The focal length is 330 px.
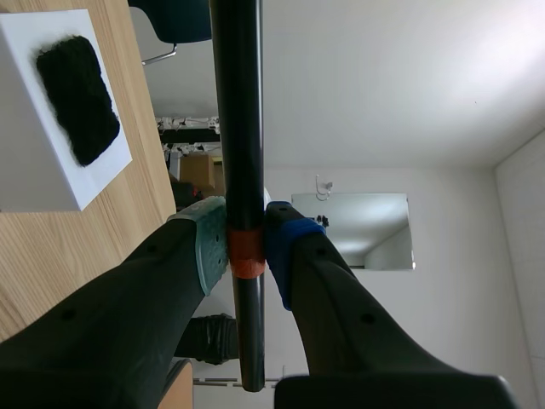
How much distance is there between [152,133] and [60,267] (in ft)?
1.036

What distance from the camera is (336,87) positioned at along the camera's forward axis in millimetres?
1793

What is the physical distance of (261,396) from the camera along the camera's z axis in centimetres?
233.8

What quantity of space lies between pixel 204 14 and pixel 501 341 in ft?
9.755

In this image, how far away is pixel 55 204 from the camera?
29.6cm

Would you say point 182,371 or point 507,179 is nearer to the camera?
point 182,371

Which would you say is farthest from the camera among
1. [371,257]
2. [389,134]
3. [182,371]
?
[371,257]

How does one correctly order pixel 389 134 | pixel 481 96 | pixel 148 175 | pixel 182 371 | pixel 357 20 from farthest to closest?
1. pixel 389 134
2. pixel 481 96
3. pixel 357 20
4. pixel 182 371
5. pixel 148 175

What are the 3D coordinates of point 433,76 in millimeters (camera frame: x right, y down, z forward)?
(784, -639, 1671)

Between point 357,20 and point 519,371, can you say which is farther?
point 519,371

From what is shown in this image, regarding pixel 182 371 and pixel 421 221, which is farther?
pixel 421 221

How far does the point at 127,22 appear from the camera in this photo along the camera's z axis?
1.733 feet

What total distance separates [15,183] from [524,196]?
2908 mm

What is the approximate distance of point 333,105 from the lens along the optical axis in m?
1.958

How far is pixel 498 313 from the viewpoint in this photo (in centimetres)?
256.1

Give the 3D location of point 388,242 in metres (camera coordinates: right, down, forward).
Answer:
(0.912, 0.329, 2.746)

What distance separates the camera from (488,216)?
269.3cm

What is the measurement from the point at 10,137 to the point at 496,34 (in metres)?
1.728

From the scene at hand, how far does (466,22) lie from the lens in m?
1.335

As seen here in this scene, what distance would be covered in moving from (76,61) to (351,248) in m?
2.667

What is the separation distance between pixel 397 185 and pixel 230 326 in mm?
1728

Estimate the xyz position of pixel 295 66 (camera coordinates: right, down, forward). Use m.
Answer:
(0.083, -0.671, 1.634)

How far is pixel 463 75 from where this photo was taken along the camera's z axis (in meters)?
1.653
